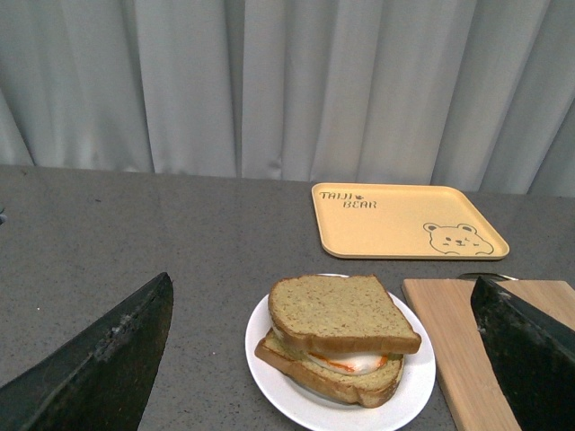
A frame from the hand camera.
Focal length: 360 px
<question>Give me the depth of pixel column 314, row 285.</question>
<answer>Depth: 40.2 centimetres.</answer>
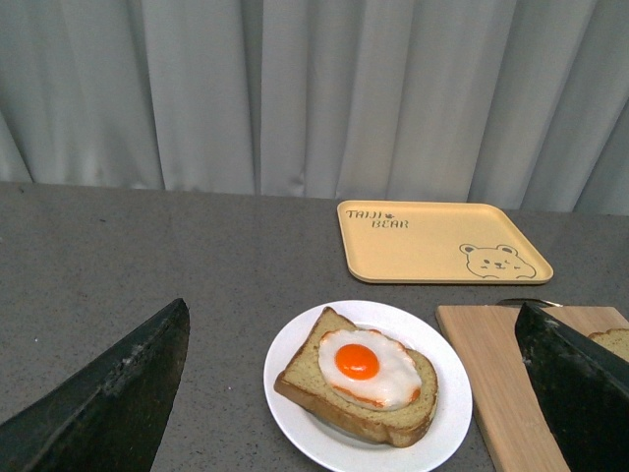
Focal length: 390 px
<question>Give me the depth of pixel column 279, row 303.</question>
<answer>Depth: 50.5 centimetres.</answer>
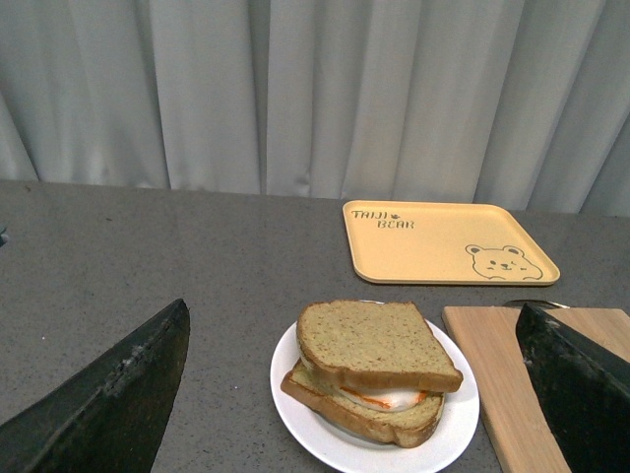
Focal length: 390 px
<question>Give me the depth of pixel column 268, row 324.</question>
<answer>Depth: 47.0 centimetres.</answer>
